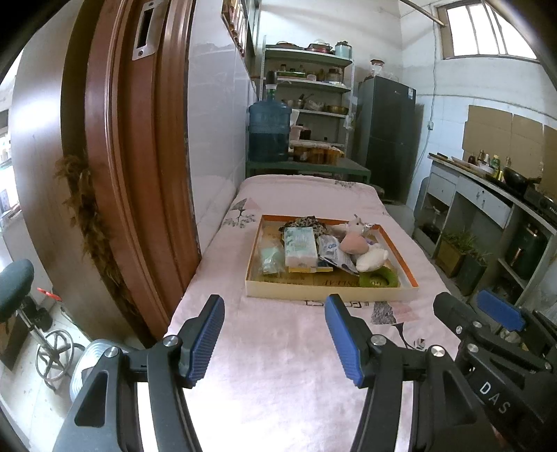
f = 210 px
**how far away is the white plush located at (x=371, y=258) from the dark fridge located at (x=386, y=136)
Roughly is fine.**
My estimate is 226 cm.

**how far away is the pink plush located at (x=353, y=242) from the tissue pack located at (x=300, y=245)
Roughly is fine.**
My estimate is 9 cm.

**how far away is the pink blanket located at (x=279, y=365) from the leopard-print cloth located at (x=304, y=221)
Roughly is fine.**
My estimate is 29 cm.

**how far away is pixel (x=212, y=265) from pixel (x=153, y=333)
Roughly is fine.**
My estimate is 26 cm.

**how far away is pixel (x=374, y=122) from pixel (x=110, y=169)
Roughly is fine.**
My estimate is 238 cm.

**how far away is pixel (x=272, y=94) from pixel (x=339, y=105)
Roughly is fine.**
My estimate is 152 cm.

